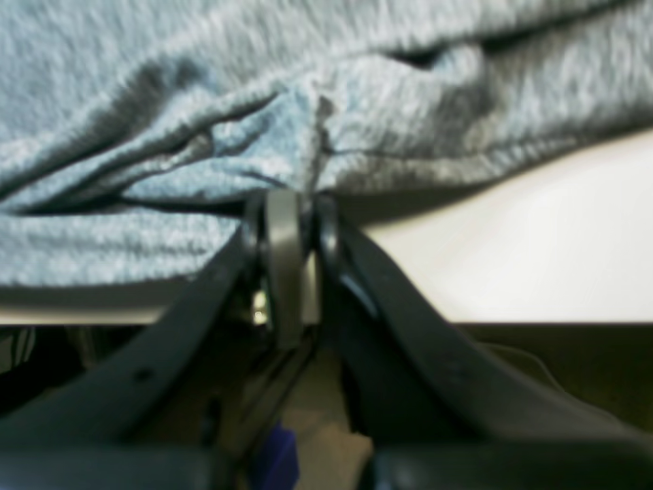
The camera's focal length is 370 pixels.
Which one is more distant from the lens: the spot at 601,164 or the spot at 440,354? spot at 601,164
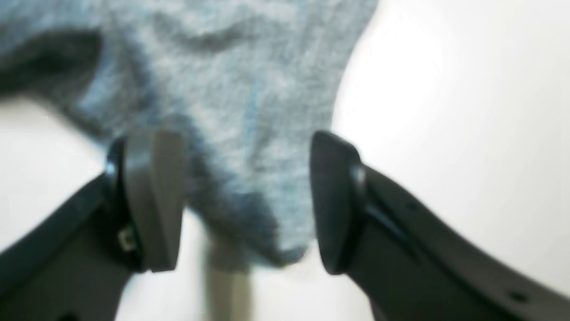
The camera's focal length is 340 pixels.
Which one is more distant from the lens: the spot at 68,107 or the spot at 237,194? spot at 237,194
